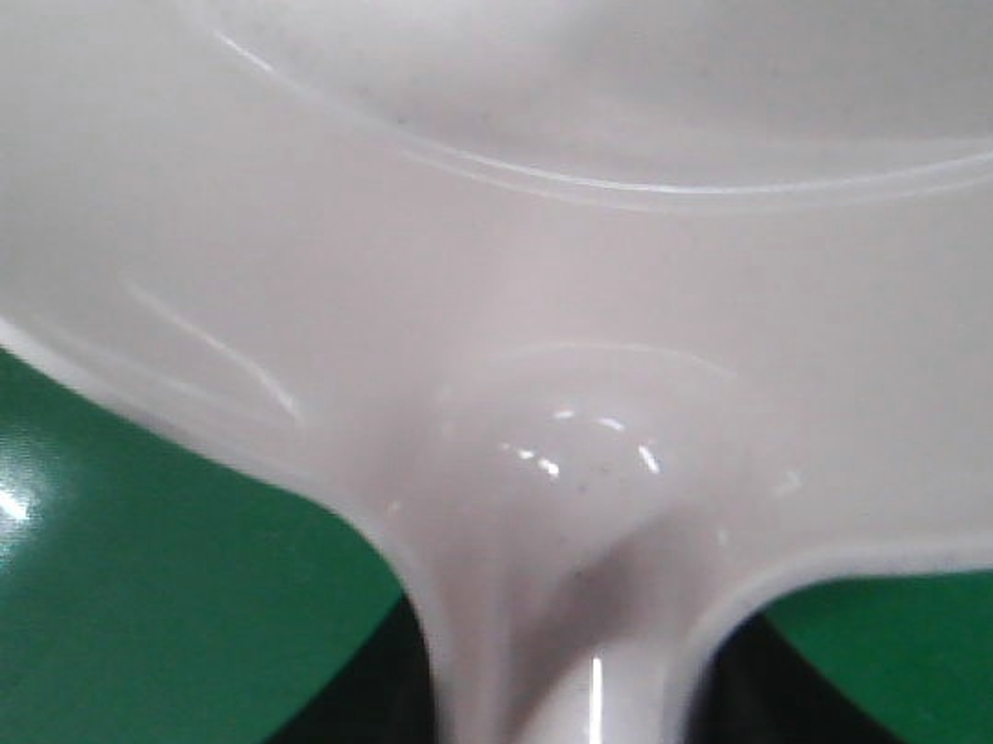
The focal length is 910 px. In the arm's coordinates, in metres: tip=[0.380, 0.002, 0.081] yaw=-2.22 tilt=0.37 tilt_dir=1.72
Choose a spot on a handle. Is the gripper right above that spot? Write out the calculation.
Handle: at (555, 739)
Spot straight below the gripper: (567, 628)
Offset right in the image: about 0.002 m
Offset up in the image: about 0.002 m
Image right, in the arm's axes = (cos(yaw), sin(yaw)) = (cos(-2.22), sin(-2.22)) = (-0.605, -0.797)
Image up, in the arm's axes = (-sin(yaw), cos(yaw)) = (0.797, -0.605)
Move = offset right * image right + offset up * image up = 0.002 * (-0.605, -0.797) + 0.002 * (0.797, -0.605) = (0.000, -0.003) m
Target = tip + move = (0.380, 0.002) + (0.000, -0.003) = (0.380, -0.001) m
Distance to move = sqrt(0.000^2 + (-0.003)^2) = 0.003 m
Lined up (within 0.02 m)? 0.003 < 0.02, so yes
